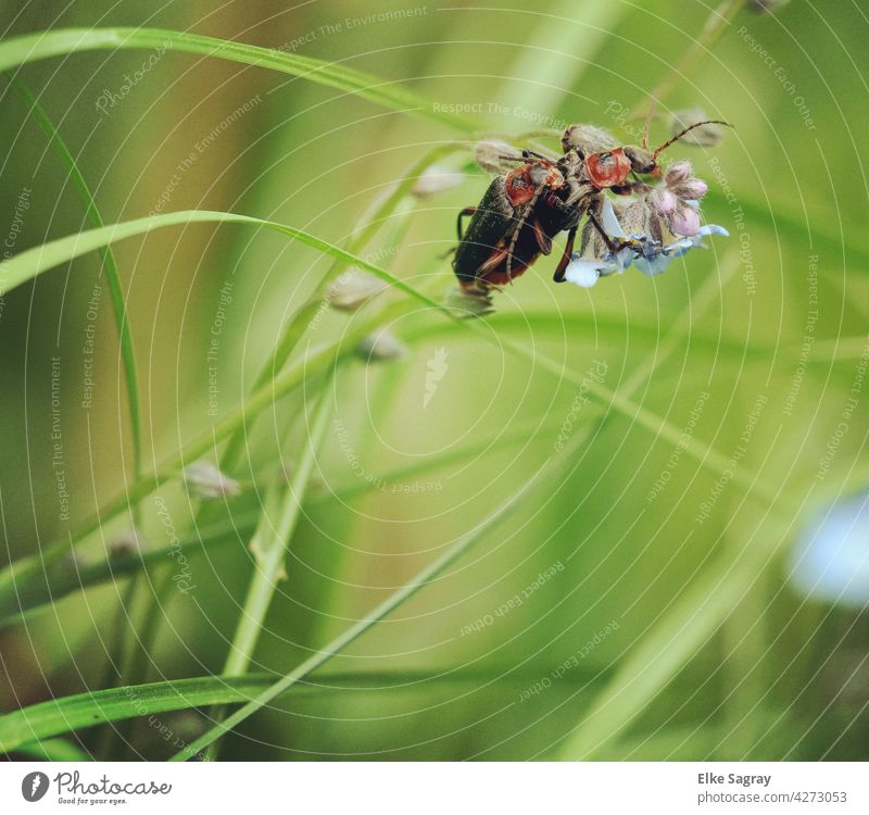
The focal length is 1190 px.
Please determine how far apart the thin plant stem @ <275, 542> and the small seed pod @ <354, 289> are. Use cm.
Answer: 2.0 cm
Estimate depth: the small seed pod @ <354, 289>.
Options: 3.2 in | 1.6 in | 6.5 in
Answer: 3.2 in
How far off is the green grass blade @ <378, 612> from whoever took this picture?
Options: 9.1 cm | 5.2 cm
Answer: 9.1 cm
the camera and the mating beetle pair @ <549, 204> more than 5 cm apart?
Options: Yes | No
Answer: Yes
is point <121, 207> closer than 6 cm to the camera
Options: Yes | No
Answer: No
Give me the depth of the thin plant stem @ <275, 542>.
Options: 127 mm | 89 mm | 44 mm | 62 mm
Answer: 89 mm
